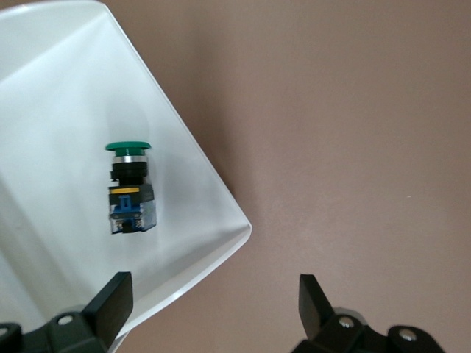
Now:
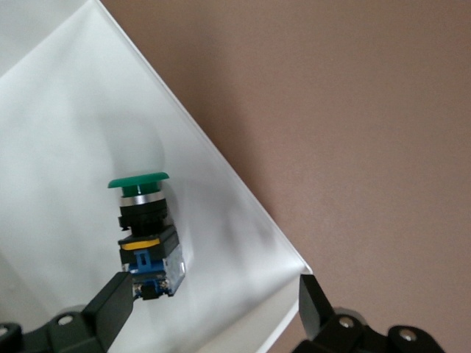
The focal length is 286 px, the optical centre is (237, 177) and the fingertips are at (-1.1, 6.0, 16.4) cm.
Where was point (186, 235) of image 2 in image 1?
[160, 194]
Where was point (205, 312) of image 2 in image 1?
[169, 253]
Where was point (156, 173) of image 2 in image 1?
[141, 142]
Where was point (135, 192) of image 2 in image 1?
[124, 153]
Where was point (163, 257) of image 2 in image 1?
[140, 202]
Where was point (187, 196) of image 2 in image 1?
[163, 165]
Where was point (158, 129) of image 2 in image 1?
[147, 111]
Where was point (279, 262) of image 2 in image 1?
[229, 220]
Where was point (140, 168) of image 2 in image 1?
[130, 139]
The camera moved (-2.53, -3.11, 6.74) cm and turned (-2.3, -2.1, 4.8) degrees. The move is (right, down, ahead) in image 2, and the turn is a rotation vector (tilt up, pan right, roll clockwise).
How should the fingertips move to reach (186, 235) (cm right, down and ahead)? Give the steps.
Match in image 1: (160, 194)
Lens distortion: small
Corrected for the turn = (160, 194) rotated by (2.3, 2.1, -4.8) degrees = (172, 188)
Disparity in y = 188 - 235 = -47 px
Pixels from centre = 188 - 177 = 11 px
Depth = (focal length * move down - pixels from centre * move ahead) / disparity = (286 * (-3.11) - 11 * 6.74) / (-47) = (-889.46 - 74.14) / (-47) = -963.6 / (-47) = 20.5 cm
Right of the camera = (x - centre x) * depth / focal length = (186 - 237) * 20.5 / 286 = -3.7 cm
Down from the camera = (y - centre y) * depth / focal length = (235 - 177) * 20.5 / 286 = 4.2 cm
Offset = (right, down, depth) - fingertips = (-3.7, 4.2, 20.5) - (-1.1, 6.0, 16.4) = (-2.6, -1.8, 4.1) cm
Is that point where the fingertips would close? no
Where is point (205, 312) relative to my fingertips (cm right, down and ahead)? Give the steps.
Match in image 1: (169, 253)
Lens distortion: small
Corrected for the turn = (169, 253) rotated by (2.3, 2.1, -4.8) degrees = (187, 245)
Disparity in y = 245 - 312 = -67 px
Pixels from centre = 245 - 177 = 68 px
Depth = (focal length * move down - pixels from centre * move ahead) / disparity = (286 * (-3.11) - 68 * 6.74) / (-67) = (-889.46 - 458.32) / (-67) = -1347.78 / (-67) = 20.1 cm
Right of the camera = (x - centre x) * depth / focal length = (205 - 237) * 20.1 / 286 = -2.2 cm
Down from the camera = (y - centre y) * depth / focal length = (312 - 177) * 20.1 / 286 = 9.5 cm
Offset = (right, down, depth) - fingertips = (-2.2, 9.5, 20.1) - (-1.1, 6.0, 16.4) = (-1.1, 3.5, 3.7) cm
Is that point where the fingertips would close? no
